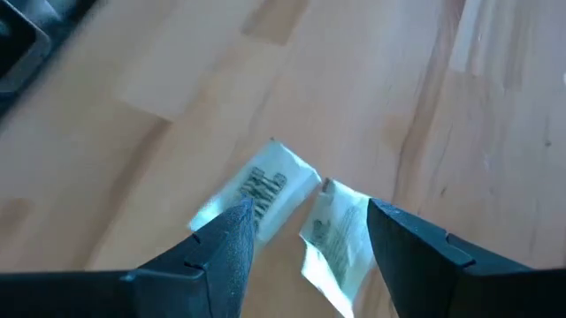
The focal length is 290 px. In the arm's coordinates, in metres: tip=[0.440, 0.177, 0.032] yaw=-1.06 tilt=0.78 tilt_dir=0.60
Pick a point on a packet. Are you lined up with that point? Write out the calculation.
Packet: pixel (339, 263)
Spot straight below the gripper: (315, 225)
Error right in the image ≈ 0.010 m
Error up in the image ≈ -0.017 m
Image right, in the arm's axes = (cos(yaw), sin(yaw)) = (cos(-1.06), sin(-1.06)) = (0.489, -0.872)
Image up, in the arm's axes = (-sin(yaw), cos(yaw)) = (0.872, 0.489)
Move = error right · image right + error up · image up = 0.010 · (0.489, -0.872) + (-0.017) · (0.872, 0.489) = (-0.010, -0.017) m
Goal = tip + move = (0.440, 0.177) + (-0.010, -0.017) = (0.430, 0.160) m
Length of the move = √((-0.010)² + (-0.017)²) = 0.01972 m
Lined up (within 0.02 m)? 0.01972 < 0.02, so yes
